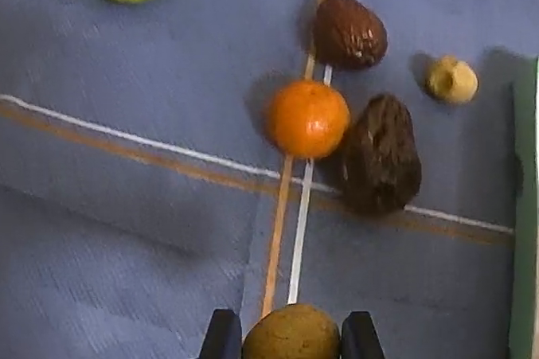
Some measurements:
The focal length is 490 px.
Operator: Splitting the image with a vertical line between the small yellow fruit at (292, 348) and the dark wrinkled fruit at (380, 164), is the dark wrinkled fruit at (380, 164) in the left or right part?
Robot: right
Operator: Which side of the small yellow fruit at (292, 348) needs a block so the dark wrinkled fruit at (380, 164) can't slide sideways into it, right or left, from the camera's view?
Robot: right
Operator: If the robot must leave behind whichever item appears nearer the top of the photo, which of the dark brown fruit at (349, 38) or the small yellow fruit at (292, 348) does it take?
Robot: the small yellow fruit
